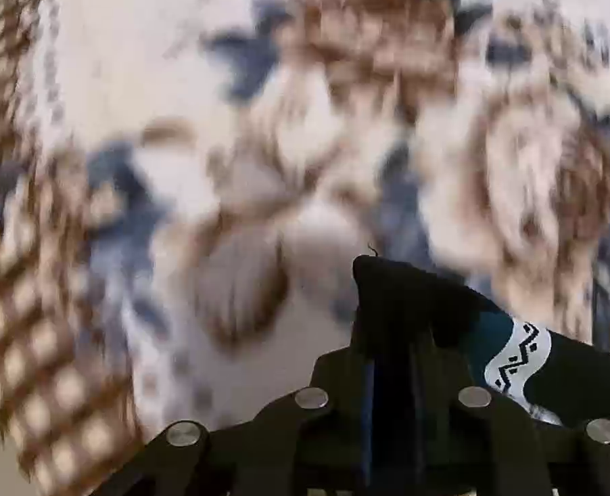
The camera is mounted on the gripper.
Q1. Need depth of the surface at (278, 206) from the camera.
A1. About 19.2 cm.

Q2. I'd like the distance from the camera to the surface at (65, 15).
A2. It's roughly 23.6 cm from the lens.

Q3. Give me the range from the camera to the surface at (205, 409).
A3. Roughly 16.5 cm.

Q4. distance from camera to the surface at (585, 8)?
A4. Somewhere near 28.2 cm.

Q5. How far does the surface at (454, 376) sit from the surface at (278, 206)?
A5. Approximately 12.5 cm.

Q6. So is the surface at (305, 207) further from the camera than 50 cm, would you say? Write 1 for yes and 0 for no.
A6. 0

